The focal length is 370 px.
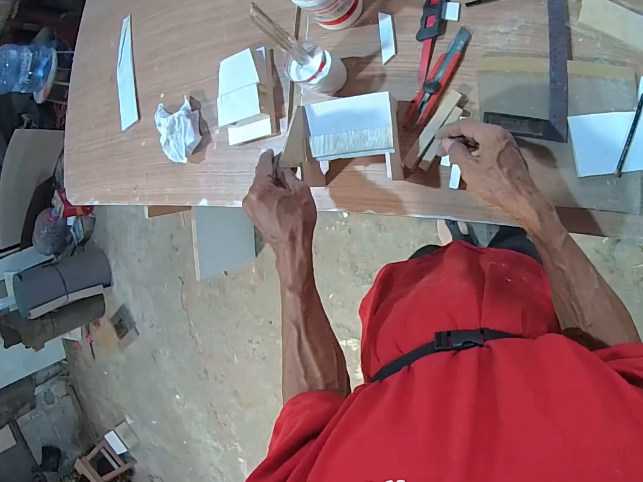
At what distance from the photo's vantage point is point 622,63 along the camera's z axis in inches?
13.86

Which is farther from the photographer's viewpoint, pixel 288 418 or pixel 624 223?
pixel 624 223

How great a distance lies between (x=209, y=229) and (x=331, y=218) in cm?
61.3

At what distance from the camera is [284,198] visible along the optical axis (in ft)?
1.348

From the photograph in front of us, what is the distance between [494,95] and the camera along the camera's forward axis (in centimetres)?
42.8

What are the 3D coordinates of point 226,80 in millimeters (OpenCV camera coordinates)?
(-166, -268, 567)

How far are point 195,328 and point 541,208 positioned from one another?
181.5 centimetres

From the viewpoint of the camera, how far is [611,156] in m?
0.368

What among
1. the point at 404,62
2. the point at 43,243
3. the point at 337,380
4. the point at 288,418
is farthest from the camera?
the point at 43,243

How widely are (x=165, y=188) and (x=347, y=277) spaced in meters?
0.868

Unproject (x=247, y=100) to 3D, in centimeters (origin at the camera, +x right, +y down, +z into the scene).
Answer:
(-12.1, -22.1, 55.1)

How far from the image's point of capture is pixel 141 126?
28.49 inches

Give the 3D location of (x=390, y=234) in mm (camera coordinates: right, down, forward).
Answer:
(250, -23, 1325)

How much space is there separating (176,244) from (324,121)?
1522 millimetres

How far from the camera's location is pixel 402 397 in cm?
27.9

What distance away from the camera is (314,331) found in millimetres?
400

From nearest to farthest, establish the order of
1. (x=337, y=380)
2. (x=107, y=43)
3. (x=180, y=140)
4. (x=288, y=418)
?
(x=288, y=418) → (x=337, y=380) → (x=180, y=140) → (x=107, y=43)

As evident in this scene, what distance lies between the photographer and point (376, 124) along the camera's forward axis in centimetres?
45.9

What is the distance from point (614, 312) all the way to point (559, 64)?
33.6cm

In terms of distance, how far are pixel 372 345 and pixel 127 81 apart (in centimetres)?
78.1

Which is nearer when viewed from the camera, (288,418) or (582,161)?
(288,418)

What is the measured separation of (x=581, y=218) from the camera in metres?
0.428

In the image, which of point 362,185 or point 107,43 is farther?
point 107,43
